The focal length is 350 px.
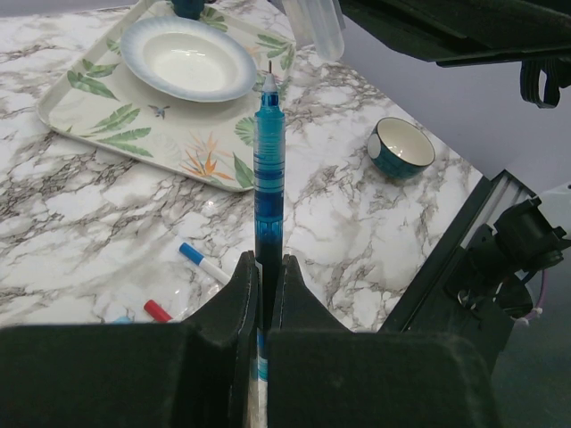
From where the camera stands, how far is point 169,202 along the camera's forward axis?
17.43 inches

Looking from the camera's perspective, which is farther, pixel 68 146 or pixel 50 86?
pixel 50 86

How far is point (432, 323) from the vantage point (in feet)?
1.566

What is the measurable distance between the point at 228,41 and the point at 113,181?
13.19 inches

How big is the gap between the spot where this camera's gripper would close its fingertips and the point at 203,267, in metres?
0.274

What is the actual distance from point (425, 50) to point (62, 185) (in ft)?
1.409

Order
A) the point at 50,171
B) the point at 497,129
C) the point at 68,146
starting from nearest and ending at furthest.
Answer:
1. the point at 50,171
2. the point at 68,146
3. the point at 497,129

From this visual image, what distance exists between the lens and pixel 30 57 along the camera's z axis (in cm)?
50.0

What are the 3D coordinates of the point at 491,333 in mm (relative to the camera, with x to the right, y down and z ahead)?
(292, 166, 497)

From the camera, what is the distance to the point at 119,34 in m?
0.583

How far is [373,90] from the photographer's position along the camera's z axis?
0.780 metres

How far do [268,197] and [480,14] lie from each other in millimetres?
72

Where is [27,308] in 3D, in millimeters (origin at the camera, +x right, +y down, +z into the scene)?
(-247, 86, 327)

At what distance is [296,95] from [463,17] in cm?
61.4

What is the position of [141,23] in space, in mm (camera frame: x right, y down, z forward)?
(-232, -309, 549)

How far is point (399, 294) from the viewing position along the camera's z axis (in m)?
0.485

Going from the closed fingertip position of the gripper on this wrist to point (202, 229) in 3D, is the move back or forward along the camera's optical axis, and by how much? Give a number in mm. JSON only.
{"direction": "forward", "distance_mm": 289}

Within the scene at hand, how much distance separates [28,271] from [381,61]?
0.780 meters

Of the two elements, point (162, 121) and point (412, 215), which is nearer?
point (162, 121)

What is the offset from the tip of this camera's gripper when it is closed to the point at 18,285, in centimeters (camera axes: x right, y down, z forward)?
(-25.5, 4.7, 18.6)

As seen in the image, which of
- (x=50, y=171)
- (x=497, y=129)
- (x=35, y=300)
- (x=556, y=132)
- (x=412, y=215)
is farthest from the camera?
(x=497, y=129)

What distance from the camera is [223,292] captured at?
0.098m

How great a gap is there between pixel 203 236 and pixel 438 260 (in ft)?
1.190

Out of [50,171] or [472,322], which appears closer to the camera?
[50,171]

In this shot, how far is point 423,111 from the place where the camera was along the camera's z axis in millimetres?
799

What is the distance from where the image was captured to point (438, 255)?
556mm

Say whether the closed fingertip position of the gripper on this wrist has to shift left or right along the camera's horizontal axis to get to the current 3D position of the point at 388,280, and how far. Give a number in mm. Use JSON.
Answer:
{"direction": "right", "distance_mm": 149}
